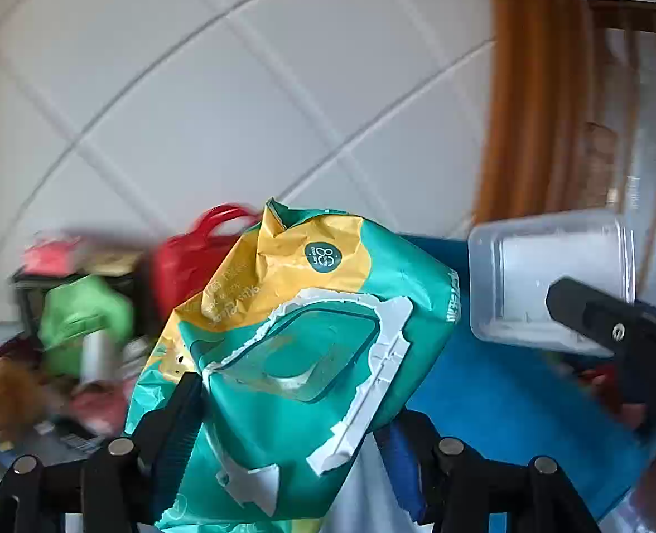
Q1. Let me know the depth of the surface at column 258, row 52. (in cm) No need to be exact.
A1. 63

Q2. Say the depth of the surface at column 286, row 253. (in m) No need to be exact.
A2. 0.15

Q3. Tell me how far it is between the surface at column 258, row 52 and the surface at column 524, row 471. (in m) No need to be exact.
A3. 0.79

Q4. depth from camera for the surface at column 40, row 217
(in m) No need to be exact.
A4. 0.55

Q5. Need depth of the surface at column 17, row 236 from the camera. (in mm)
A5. 535

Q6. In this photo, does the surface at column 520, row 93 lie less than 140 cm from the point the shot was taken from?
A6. Yes

